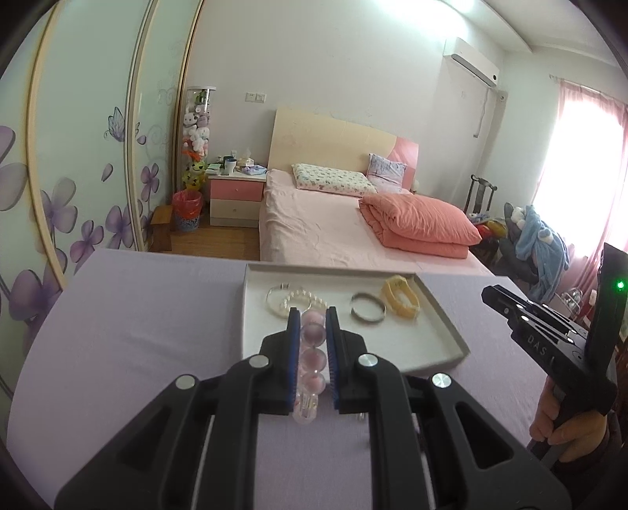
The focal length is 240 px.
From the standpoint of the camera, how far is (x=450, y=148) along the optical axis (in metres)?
2.304

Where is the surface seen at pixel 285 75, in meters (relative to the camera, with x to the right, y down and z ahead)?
(-0.241, -1.564, 1.650)

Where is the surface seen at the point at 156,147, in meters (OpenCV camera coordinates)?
(-1.151, -0.800, 1.366)

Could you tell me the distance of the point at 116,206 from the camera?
3.316 feet

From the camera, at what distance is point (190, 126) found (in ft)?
5.096

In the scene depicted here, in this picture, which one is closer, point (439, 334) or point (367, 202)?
point (439, 334)

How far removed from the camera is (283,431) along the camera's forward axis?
201mm

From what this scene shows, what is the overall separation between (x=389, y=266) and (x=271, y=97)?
5.642 ft

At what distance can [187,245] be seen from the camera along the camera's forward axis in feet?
5.354

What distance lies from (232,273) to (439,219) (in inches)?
48.63

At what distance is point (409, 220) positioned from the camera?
1199 mm

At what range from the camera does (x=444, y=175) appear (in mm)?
2503

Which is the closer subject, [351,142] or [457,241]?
[457,241]

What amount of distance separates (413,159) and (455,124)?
2.651 feet

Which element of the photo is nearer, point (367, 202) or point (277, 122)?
point (367, 202)

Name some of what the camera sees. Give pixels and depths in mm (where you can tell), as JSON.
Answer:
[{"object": "yellow bracelet", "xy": [400, 299]}, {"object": "pink bead bracelet", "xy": [312, 359]}, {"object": "white tray", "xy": [447, 327], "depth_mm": 351}, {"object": "silver bangle", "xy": [368, 312]}, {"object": "pearl bracelet", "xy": [294, 295]}]

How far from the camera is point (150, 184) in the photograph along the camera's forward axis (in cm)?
140.2

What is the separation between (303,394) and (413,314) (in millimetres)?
323
